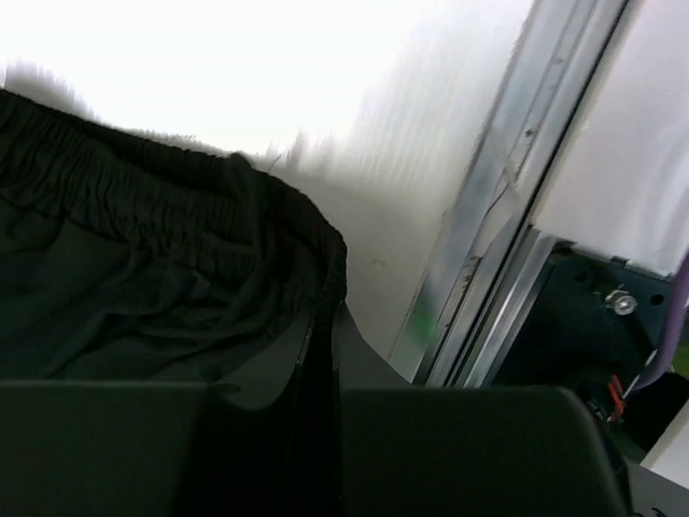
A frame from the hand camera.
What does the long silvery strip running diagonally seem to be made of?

Metal, probably aluminium

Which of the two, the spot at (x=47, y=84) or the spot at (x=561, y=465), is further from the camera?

the spot at (x=47, y=84)

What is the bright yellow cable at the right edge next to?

The cable at the right edge is purple, not yellow, and it is next to a dark panel with a bolt.

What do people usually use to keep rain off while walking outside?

An umbrella

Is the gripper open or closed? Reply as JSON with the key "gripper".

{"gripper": "closed"}

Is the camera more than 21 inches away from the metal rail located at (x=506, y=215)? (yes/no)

no

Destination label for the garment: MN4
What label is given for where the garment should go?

The garment should go to MN4.

